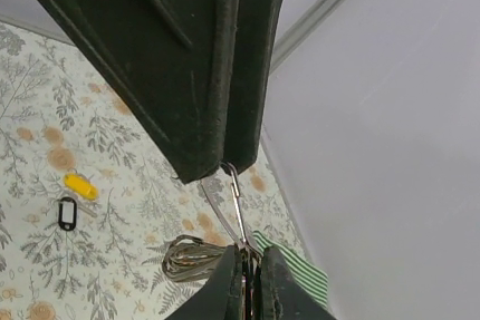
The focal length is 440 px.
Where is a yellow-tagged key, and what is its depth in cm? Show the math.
Position in the image: (75, 183)
Edge pixels: (64, 175), (96, 196)
Span in the image = √((96 − 64)² + (196 − 175)²) = 38 px
Actual span ≈ 4.9 cm
Depth = focal length × actual span / span in the image = 440 × 4.9 / 38 = 56.7 cm
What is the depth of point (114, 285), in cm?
54.8
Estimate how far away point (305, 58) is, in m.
0.96
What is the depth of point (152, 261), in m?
0.61
